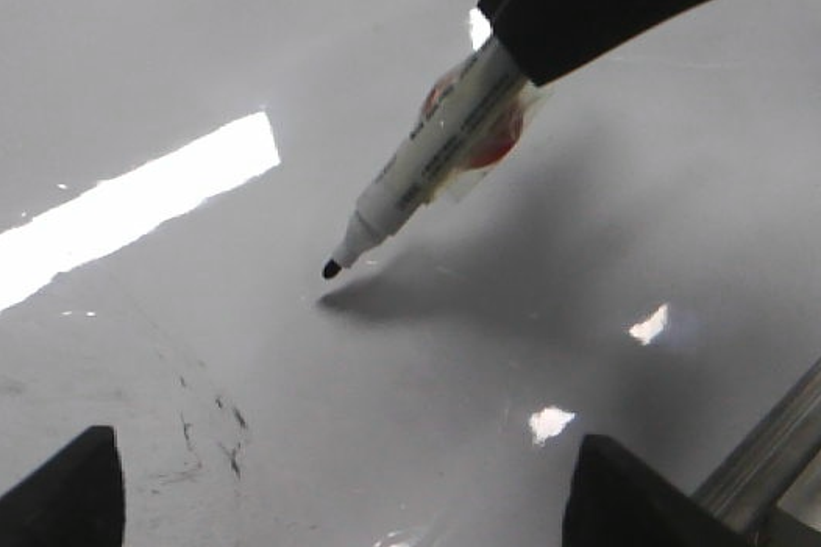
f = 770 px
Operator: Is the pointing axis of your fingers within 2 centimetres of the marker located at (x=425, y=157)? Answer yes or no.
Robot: No
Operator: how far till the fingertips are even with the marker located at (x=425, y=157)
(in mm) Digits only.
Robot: 110
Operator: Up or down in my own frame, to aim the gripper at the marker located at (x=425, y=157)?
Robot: up
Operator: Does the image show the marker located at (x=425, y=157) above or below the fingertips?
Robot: Above
